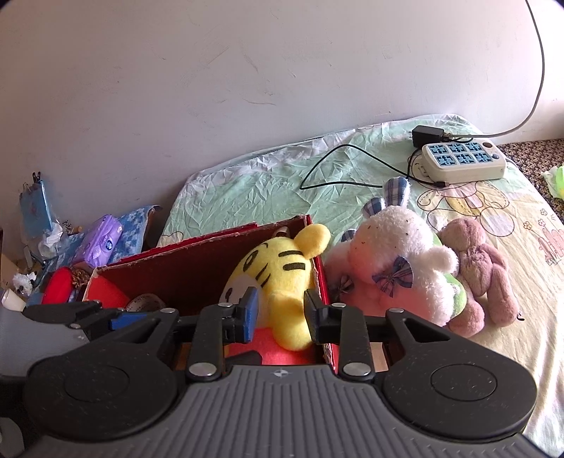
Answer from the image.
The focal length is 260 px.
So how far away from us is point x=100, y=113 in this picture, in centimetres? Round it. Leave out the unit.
55
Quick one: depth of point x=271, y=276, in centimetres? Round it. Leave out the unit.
19
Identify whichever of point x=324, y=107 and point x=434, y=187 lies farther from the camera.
point x=324, y=107
